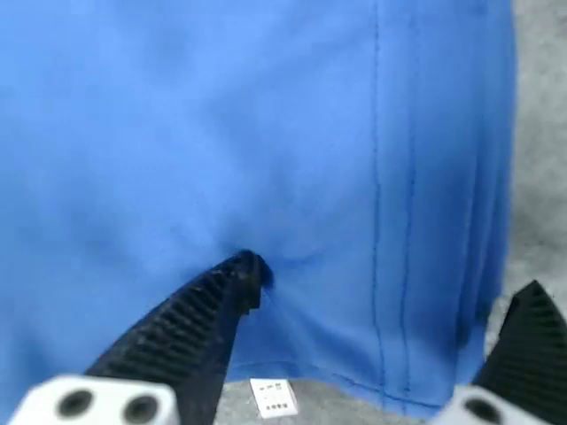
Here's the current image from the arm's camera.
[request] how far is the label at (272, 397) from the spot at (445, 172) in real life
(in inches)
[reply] 4.0
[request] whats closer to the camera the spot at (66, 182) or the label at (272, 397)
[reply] spot at (66, 182)
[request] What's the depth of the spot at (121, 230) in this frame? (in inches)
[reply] 5.2
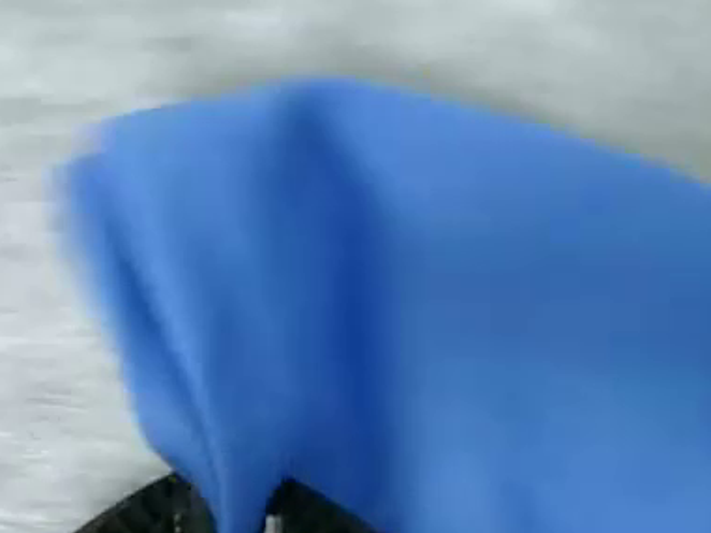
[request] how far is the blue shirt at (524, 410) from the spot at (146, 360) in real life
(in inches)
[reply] 2.7
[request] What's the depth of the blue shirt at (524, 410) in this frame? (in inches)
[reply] 6.1
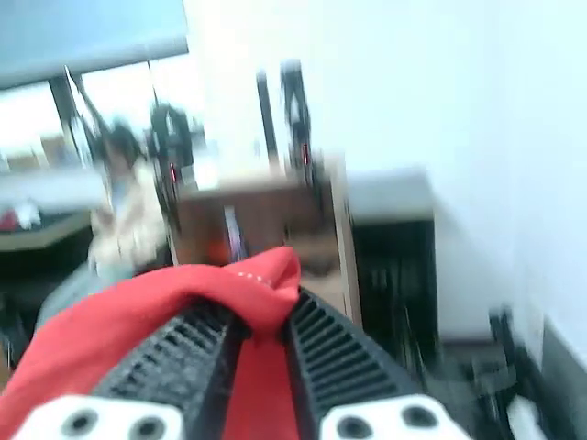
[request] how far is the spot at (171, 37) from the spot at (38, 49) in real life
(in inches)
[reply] 25.5
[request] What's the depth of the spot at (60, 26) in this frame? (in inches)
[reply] 67.3
